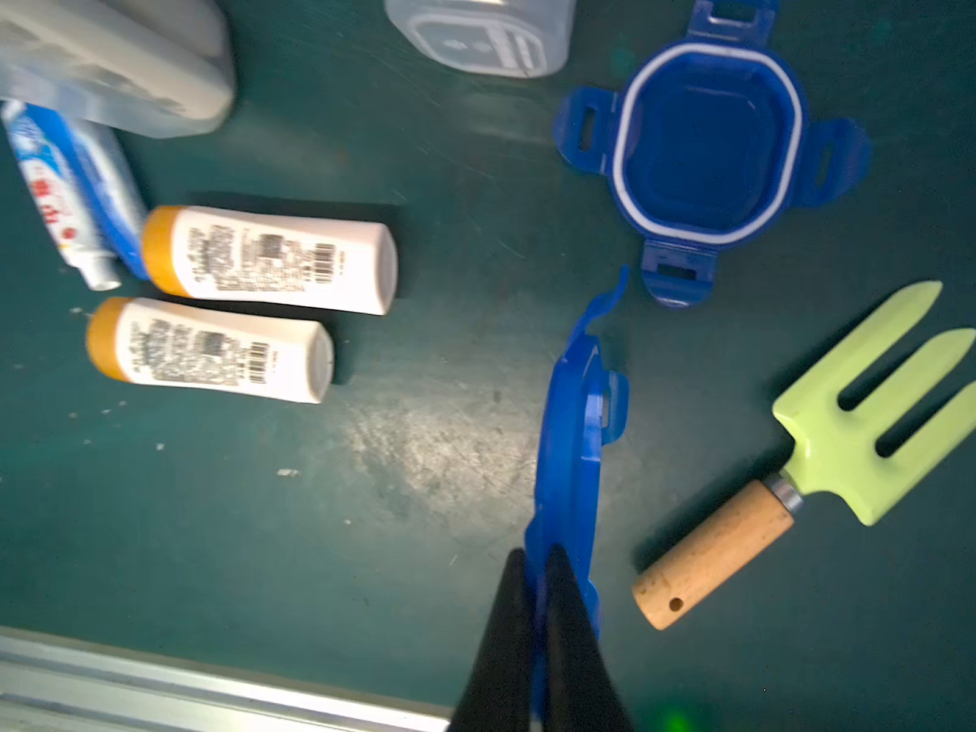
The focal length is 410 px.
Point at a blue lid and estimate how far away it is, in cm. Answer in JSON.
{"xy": [704, 146], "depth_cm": 18.8}
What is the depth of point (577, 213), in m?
0.197
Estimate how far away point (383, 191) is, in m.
0.204
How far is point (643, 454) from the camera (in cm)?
20.9
